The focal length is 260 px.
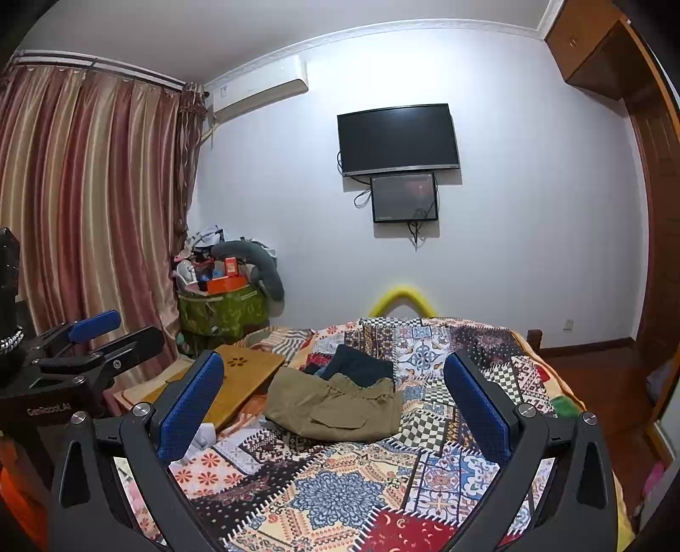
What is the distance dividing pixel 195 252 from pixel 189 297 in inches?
15.88

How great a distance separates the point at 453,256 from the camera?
151.0 centimetres

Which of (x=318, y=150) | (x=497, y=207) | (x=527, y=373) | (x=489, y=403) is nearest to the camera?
(x=489, y=403)

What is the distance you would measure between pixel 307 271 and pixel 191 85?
2072mm

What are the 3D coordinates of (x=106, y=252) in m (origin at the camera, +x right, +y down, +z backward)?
(-1.414, -0.187, -1.199)

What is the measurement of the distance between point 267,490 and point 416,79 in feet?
6.795

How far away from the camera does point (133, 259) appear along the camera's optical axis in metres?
1.399

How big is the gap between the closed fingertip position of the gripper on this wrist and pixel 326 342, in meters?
0.836

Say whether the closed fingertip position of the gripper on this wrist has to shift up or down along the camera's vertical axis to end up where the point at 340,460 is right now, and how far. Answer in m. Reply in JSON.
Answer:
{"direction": "down", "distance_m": 0.258}

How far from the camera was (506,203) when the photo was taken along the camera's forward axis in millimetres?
1316

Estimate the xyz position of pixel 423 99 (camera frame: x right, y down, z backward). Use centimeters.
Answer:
(60.1, -119.1, -133.7)

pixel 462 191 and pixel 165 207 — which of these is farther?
pixel 165 207

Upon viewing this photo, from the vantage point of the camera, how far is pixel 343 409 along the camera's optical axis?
1.682ft

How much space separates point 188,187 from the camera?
1.925 meters

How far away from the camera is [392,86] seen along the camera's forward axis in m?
1.378

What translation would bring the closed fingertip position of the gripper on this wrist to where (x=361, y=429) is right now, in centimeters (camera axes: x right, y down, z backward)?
(5.8, 24.7, -31.6)

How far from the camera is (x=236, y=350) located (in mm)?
1039

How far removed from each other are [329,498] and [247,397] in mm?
533

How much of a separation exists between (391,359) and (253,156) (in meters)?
1.786

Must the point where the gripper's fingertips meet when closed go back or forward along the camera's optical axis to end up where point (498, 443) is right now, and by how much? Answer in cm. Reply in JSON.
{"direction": "back", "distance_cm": 6.9}

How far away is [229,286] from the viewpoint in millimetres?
1608

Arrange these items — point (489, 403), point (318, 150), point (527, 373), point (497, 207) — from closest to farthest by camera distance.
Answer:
point (489, 403)
point (527, 373)
point (497, 207)
point (318, 150)

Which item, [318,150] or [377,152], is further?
[318,150]

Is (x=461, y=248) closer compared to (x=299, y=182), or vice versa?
(x=461, y=248)

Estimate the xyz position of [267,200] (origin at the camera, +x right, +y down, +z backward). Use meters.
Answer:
(-0.476, -0.610, -1.861)

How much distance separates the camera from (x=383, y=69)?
1.360m

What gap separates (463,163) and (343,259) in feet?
3.355
